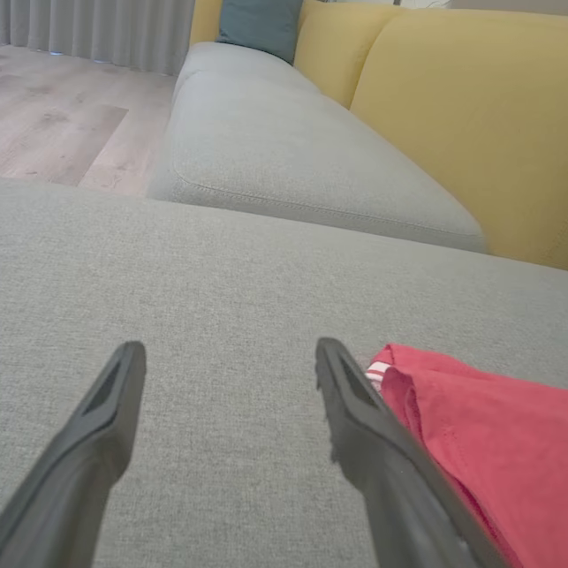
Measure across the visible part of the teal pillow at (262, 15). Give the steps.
Physical size: about 42.9 cm
Edge pixels: (222, 9), (297, 21)
Size in pixels = sqrt((297 - 222)^2 + (21 - 9)^2) = 76 px
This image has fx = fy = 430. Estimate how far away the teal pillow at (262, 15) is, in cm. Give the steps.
Depth = focal length * physical size / size in pixels = 430 * 42.9 / 76 = 242.7 cm
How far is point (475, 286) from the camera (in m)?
0.40
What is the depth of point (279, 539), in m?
0.19
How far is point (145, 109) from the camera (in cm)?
230.7
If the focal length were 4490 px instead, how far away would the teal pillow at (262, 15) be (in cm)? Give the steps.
Depth = focal length * physical size / size in pixels = 4490 * 42.9 / 76 = 2534.5 cm
